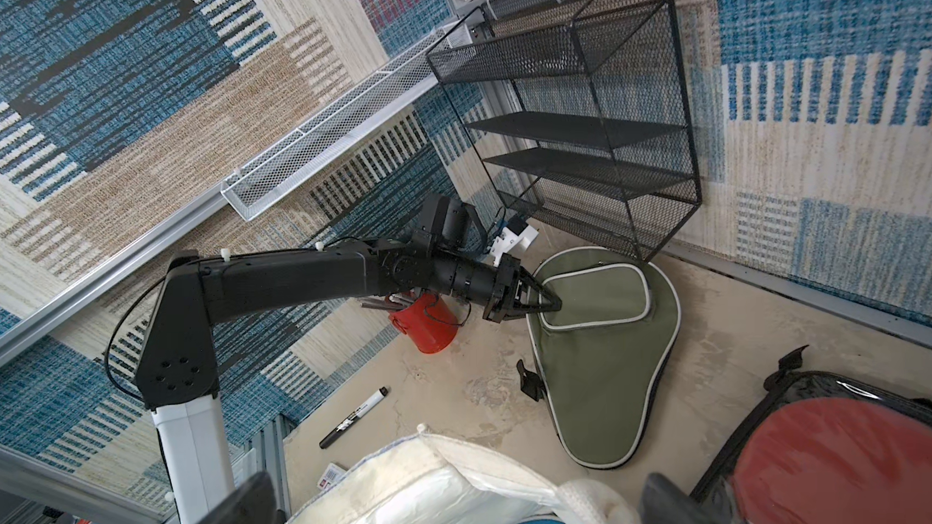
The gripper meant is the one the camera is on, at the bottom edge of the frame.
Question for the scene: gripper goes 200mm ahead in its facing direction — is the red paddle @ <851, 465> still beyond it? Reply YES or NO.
NO
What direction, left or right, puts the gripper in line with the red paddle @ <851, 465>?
right
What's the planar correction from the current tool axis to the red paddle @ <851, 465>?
right 336mm, down 180mm
